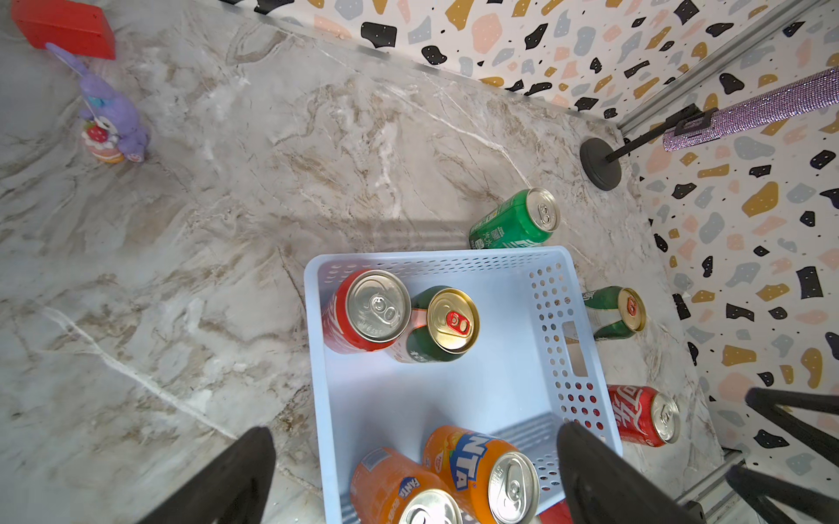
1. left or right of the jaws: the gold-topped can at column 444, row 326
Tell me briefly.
Right, no doubt.
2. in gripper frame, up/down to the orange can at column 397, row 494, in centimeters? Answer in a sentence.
Go 14.5 cm down.
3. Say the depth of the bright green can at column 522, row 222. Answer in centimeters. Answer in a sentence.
The depth is 34.0 cm.
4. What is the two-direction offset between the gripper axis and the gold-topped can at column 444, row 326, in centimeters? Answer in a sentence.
You'd move 2.5 cm right and 6.4 cm down.
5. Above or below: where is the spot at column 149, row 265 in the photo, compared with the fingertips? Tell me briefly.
In the photo, the spot at column 149, row 265 is above the fingertips.
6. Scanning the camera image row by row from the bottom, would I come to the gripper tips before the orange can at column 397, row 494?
No.
